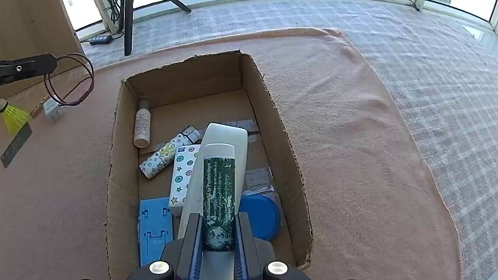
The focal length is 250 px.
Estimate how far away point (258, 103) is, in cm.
27.8
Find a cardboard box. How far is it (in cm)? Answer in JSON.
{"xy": [199, 91], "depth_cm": 32.2}
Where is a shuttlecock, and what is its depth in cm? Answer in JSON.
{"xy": [15, 118], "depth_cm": 36.5}
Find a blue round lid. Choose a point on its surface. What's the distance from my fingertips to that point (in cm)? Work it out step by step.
Where the fingertips would meet: pixel (219, 225), depth ≈ 12.9 cm
Blue round lid: pixel (264, 215), depth ≈ 21.8 cm
Ahead = object depth - fingertip depth = 21.8 - 12.9 = 8.9 cm
Right of the fingertips ≈ 4.1 cm
Down from the fingertips ≈ 1.7 cm
Total distance = √(ahead² + right² + down²) = √(8.9² + 4.1² + 1.7²) = 9.9 cm
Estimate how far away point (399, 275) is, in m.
0.181
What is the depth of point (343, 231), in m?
0.218
